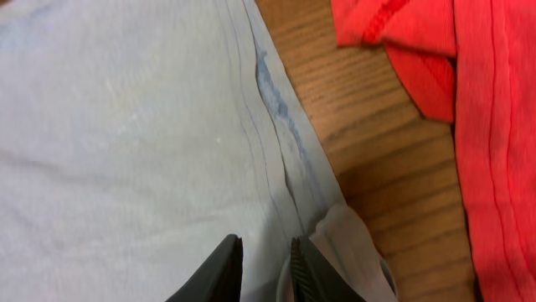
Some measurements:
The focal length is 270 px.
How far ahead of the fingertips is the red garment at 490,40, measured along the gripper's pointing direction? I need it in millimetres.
44 millimetres

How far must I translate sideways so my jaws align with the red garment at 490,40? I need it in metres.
right by 0.089 metres

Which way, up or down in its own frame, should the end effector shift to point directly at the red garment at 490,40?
up

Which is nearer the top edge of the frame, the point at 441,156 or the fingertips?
the point at 441,156

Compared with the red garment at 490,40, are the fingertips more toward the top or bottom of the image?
bottom

